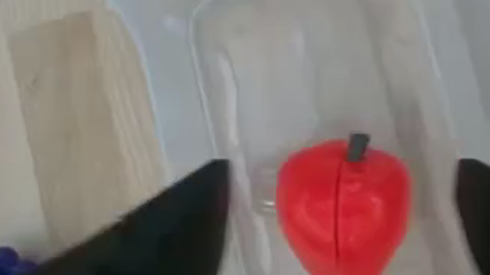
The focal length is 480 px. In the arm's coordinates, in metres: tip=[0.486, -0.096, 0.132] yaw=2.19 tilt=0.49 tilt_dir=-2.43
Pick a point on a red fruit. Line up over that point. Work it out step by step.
Red fruit: pixel (340, 179)
Where the gripper would land: (340, 178)
Error right in the image ≈ 0.000 m
Error up in the image ≈ -0.001 m
Image right, in the arm's axes = (cos(yaw), sin(yaw)) = (cos(2.19), sin(2.19)) = (-0.580, 0.814)
Image up, in the arm's axes = (-sin(yaw), cos(yaw)) = (-0.814, -0.580)
Move = error right * image right + error up * image up = 0.000 * (-0.580, 0.814) + (-0.001) * (-0.814, -0.580) = (0.001, 0.001) m
Goal = tip + move = (0.486, -0.096) + (0.001, 0.001) = (0.487, -0.095) m
Length of the move = sqrt(0.001^2 + 0.001^2) = 0.001 m
Lined up already (within 0.02 m)? 0.001 < 0.02, so yes
